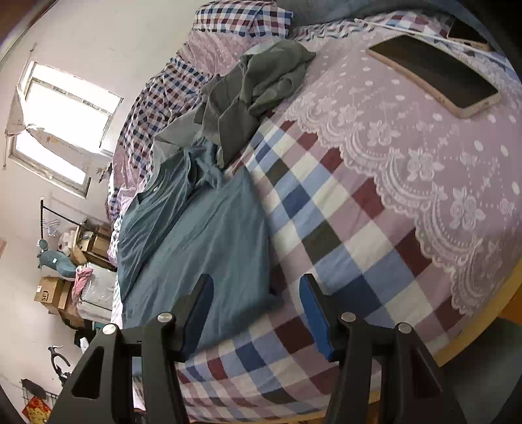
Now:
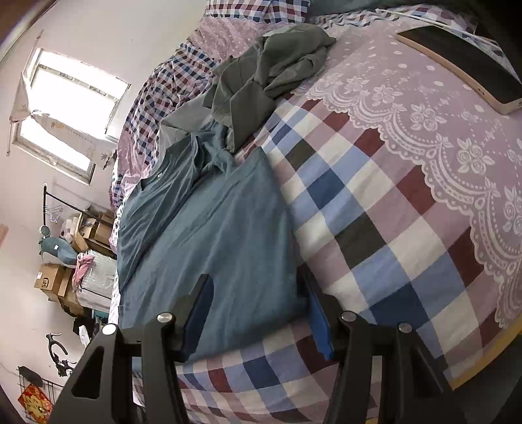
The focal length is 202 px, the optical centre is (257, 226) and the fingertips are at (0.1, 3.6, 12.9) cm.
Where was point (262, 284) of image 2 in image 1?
[247, 281]
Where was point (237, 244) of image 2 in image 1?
[227, 250]
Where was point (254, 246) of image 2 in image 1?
[240, 251]
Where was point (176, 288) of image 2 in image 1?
[177, 292]
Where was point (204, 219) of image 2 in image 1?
[199, 229]
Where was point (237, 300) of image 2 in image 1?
[228, 294]
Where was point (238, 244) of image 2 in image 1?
[228, 249]
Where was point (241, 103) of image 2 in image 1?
[228, 121]
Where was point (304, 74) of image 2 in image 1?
[284, 93]
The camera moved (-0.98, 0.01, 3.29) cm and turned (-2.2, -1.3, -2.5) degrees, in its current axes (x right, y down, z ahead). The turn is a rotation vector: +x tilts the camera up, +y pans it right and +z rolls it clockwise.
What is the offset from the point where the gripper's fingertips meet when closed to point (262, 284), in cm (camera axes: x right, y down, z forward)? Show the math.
In image 1: (247, 281)
Lens distortion: small
With the camera's turn undone = (247, 281) rotated by (2.2, 1.3, 2.5) degrees = (249, 272)
Shift in x = 249 - 262 = -13 px
Pixels from centre = 249 - 257 = -8 px
Depth = (focal length · move right - pixels from centre · move ahead) / shift = (202 · (-0.98) - (-8) · 3.29) / (-13) = (-197.96 - (-26.32)) / (-13) = -171.64 / (-13) = 13.2 cm
Right of the camera = (x - centre x) · depth / focal length = (262 - 257) · 13.2 / 202 = 0.3 cm
Down from the camera = (y - centre y) · depth / focal length = (284 - 226) · 13.2 / 202 = 3.8 cm
Offset = (right, down, depth) - fingertips = (0.3, 3.8, 13.2) - (0.1, 3.6, 12.9) = (0.2, 0.2, 0.3) cm
If I closed now, would that point be between the fingertips? yes
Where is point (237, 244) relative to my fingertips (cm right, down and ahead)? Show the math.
In image 1: (227, 250)
Lens distortion: small
With the camera's turn undone = (227, 250) rotated by (2.2, 1.3, 2.5) degrees = (231, 241)
Shift in x = 231 - 237 = -6 px, too small to triangulate
Depth ≈ 16.8 cm
Right of the camera = (x - centre x) · depth / focal length = (237 - 257) · 16.8 / 202 = -1.7 cm
Down from the camera = (y - centre y) · depth / focal length = (244 - 226) · 16.8 / 202 = 1.5 cm
Offset = (right, down, depth) - fingertips = (-1.7, 1.5, 16.8) - (0.1, 3.6, 12.9) = (-1.8, -2.1, 3.9) cm
If I closed now, would that point be between the fingertips? no
